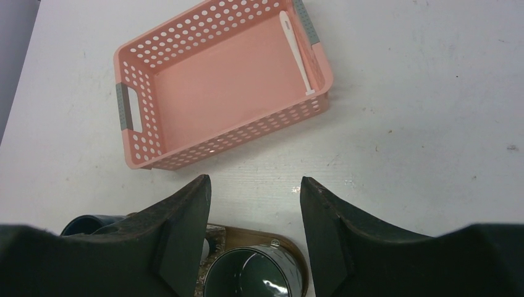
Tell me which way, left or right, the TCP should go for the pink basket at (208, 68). left
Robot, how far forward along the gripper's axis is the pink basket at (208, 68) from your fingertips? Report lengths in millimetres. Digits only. 322
